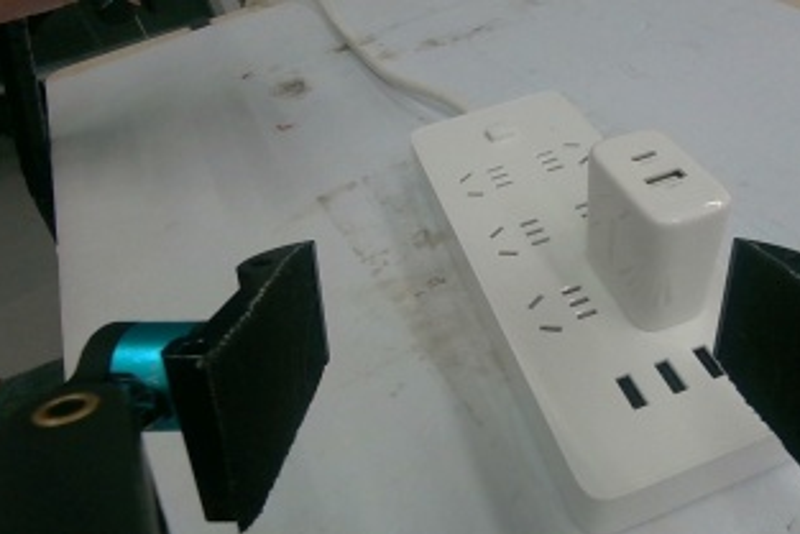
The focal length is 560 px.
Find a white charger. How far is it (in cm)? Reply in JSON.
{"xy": [655, 198], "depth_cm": 16.1}
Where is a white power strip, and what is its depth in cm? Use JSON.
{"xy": [647, 430], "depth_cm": 16.4}
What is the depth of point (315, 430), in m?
0.210
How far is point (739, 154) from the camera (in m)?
0.288
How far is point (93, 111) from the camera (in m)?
0.413
